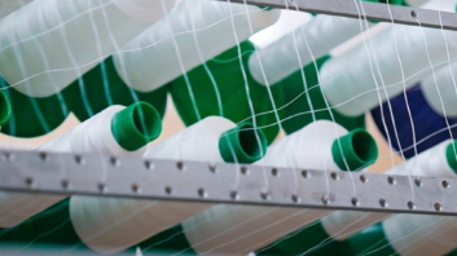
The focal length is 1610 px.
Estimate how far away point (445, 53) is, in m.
2.074
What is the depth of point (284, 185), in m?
1.650
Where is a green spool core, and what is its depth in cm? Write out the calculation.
Location: (136, 126)
Endpoints: (115, 138), (157, 113)
Size in the image = sqrt((157 - 115)^2 + (138 - 113)^2) = 49 px
Physical size: about 5.4 cm
Distance from the camera = focal length * physical size / size in the image = 1610 * 5.4 / 49 = 177.4 cm
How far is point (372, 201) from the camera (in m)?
1.688
